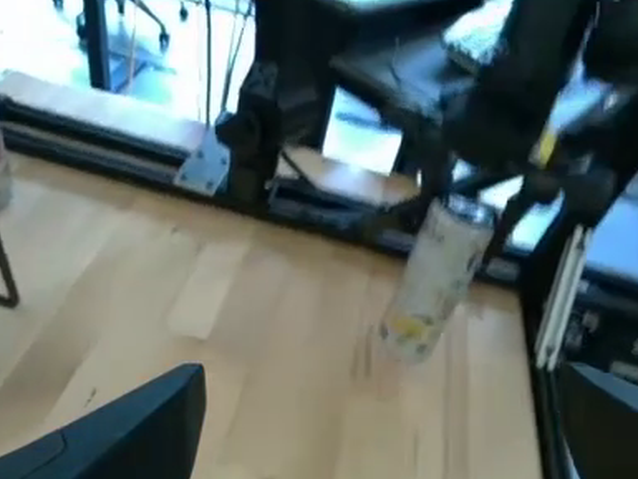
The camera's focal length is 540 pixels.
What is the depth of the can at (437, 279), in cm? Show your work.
Physical span ≈ 5.5 cm
Edges: (406, 266), (466, 292)
Span in the image = √((466 − 406)² + (292 − 266)²) = 65 px
Distance = focal length × physical span ÷ span in the image = 540 × 5.5 ÷ 65 = 45.7 cm
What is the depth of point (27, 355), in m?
0.457
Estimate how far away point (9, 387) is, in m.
0.435
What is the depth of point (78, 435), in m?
0.074
